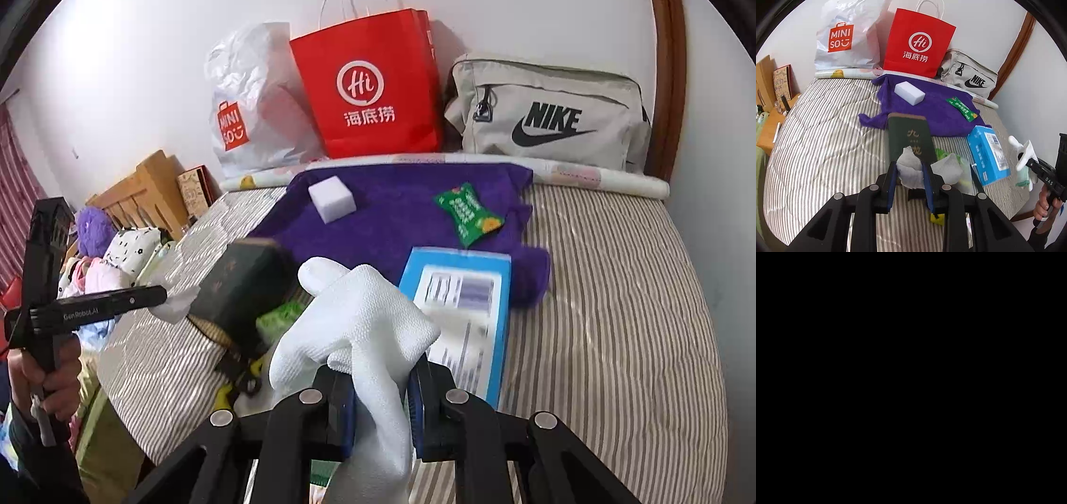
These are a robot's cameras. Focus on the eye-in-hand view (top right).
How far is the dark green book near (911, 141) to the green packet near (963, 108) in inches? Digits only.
12

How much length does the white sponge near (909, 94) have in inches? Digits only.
4

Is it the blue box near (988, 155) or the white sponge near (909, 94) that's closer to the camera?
blue box

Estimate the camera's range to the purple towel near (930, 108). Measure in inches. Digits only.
14

